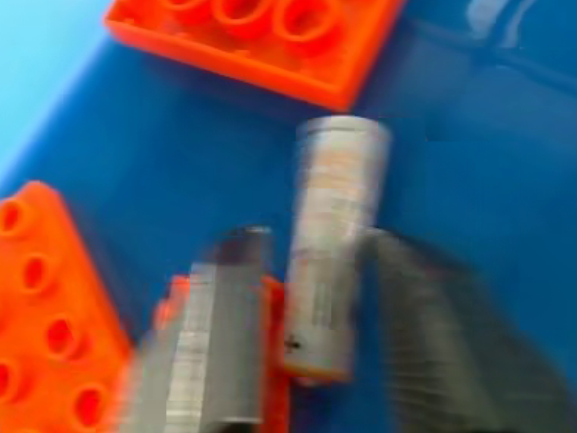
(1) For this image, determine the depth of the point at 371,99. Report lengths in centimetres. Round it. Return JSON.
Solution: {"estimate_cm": 12}
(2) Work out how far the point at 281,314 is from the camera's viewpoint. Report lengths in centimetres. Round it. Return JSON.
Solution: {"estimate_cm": 10}
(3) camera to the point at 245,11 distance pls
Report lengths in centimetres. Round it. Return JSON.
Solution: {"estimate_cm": 12}
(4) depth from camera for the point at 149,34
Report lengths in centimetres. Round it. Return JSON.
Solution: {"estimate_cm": 12}
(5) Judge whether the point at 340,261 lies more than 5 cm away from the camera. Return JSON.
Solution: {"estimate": true}
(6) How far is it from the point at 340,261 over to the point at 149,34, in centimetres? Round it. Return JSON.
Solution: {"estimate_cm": 7}
